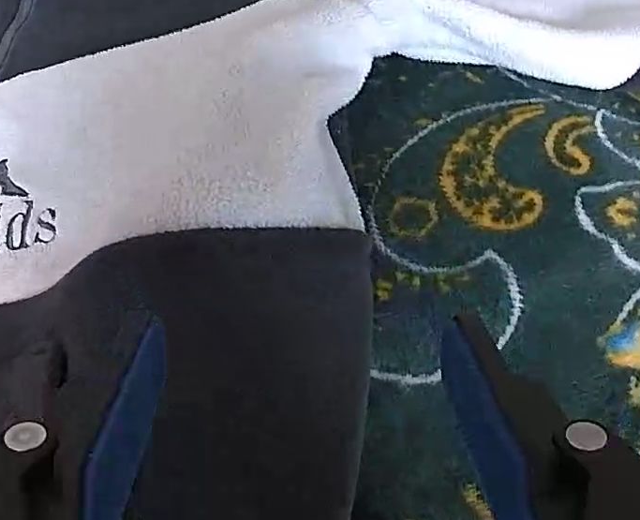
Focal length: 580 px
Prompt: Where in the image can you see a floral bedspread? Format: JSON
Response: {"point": [632, 209]}

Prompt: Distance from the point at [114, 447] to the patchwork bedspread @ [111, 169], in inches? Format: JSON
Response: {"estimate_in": null}

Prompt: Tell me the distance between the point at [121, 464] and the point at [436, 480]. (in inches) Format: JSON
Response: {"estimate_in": 4.2}

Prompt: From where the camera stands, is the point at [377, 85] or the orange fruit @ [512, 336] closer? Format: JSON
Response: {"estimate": null}

